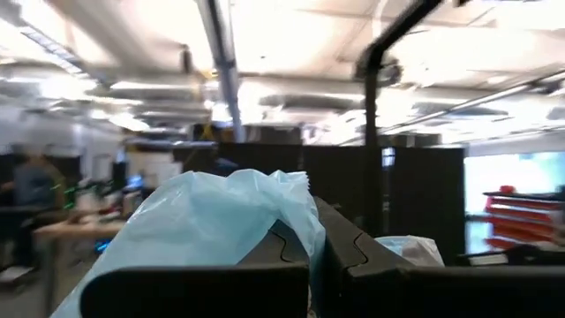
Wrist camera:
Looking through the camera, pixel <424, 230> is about 2.57 meters away.
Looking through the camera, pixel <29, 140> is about 3.90 meters away.
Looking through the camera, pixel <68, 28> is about 3.18 meters away.
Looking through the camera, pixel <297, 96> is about 4.14 meters away.
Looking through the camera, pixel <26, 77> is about 3.70 meters away.
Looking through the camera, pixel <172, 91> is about 4.07 meters away.
